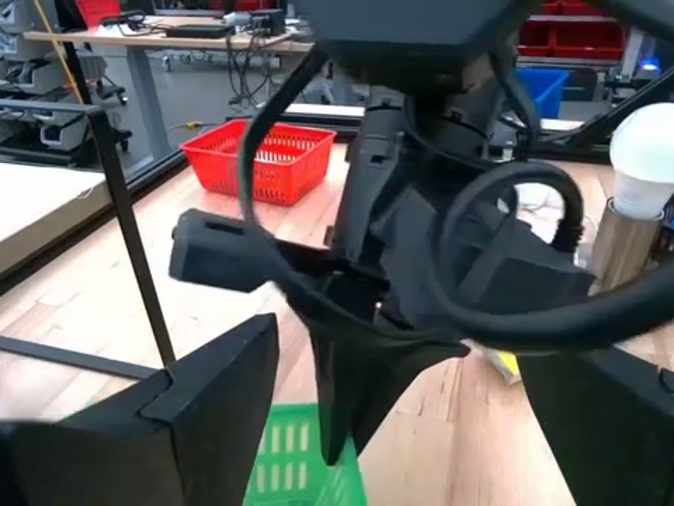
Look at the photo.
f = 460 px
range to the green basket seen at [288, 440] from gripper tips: 5.1 inches.
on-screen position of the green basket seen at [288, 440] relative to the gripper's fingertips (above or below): Below.
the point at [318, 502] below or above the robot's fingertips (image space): Below.
